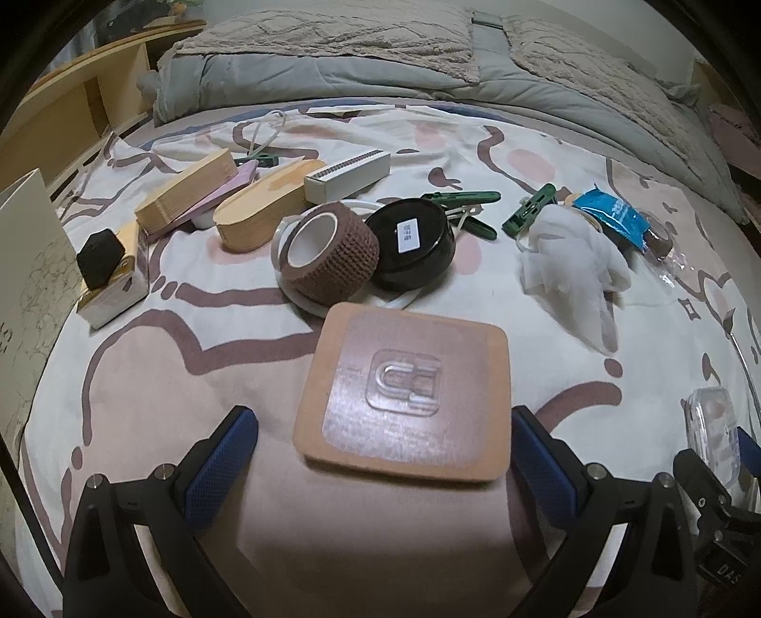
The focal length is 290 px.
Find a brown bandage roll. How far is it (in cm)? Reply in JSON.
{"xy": [328, 256], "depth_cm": 10.7}
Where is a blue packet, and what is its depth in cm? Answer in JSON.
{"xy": [611, 211], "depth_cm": 15.6}
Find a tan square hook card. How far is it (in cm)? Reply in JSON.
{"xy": [405, 393], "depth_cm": 9.6}
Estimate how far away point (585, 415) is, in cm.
10.0
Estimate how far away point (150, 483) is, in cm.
5.5
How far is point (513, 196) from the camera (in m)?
0.191
